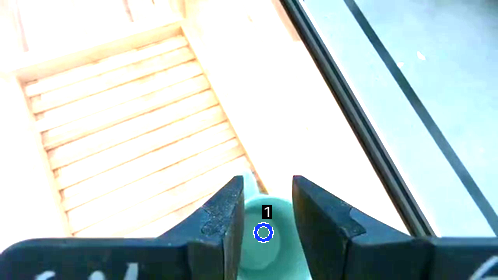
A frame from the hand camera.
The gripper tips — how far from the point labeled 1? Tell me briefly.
approx 209 millimetres
